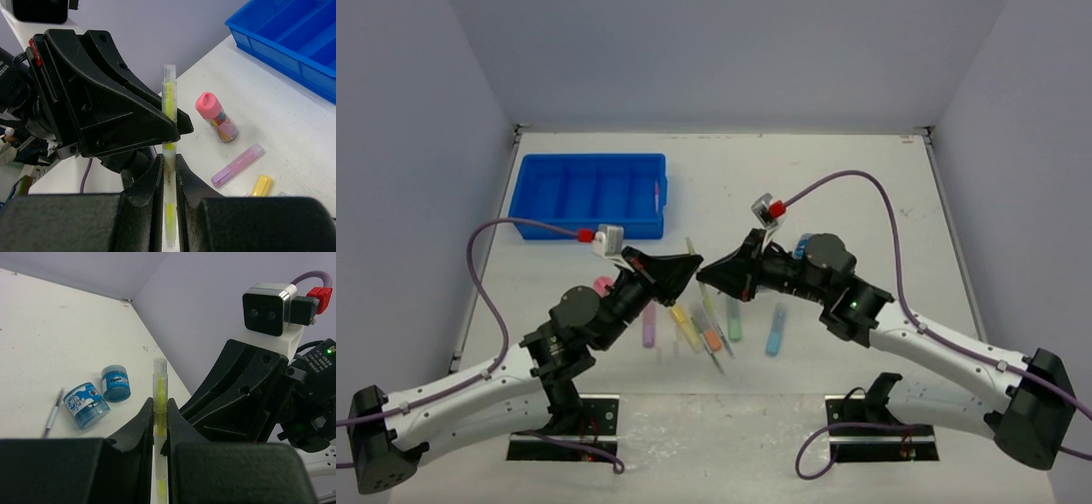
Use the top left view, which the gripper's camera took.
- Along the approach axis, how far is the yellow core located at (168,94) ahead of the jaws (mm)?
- 13 mm
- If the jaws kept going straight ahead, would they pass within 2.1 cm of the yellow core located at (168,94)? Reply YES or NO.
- NO
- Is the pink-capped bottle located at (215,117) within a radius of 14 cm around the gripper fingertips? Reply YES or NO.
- NO
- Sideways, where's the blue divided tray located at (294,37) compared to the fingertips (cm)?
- 26.2 cm to the right
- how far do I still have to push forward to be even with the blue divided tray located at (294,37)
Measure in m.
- 0.350 m
